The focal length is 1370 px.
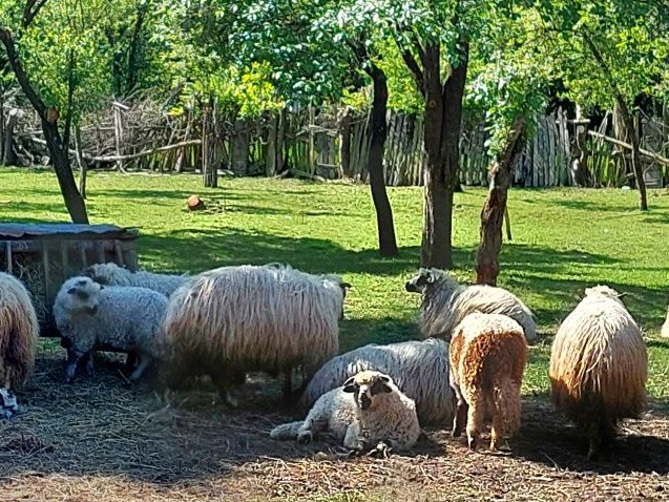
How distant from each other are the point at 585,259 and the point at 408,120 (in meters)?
13.4

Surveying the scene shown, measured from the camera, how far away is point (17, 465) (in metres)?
7.34

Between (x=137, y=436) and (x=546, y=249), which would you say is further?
(x=546, y=249)

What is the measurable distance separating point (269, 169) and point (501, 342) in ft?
81.2

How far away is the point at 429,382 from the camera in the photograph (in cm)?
877

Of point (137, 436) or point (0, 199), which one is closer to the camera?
point (137, 436)

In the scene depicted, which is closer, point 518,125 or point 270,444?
point 270,444

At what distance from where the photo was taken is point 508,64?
43.1 ft

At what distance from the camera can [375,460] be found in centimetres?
766

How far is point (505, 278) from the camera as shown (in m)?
14.5

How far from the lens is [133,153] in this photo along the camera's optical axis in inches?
1350

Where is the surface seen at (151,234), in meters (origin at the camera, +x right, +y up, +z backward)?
(-2.53, 0.23, -18.86)

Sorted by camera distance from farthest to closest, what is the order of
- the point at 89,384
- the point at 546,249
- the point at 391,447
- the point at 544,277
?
the point at 546,249 > the point at 544,277 > the point at 89,384 > the point at 391,447

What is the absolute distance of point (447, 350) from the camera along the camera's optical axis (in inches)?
351

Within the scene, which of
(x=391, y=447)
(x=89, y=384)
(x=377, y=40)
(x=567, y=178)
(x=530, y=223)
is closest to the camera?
(x=391, y=447)

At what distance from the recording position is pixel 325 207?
952 inches

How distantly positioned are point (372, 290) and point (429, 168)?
63.7 inches

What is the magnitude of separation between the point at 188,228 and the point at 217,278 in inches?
430

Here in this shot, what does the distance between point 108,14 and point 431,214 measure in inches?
774

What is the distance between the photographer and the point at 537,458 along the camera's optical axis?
799cm

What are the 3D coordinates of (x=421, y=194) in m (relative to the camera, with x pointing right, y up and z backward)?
(1.69, 1.09, -26.75)

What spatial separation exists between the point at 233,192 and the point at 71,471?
19.9 meters

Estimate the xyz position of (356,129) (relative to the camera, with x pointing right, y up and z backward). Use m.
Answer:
(0.50, 2.75, -31.12)
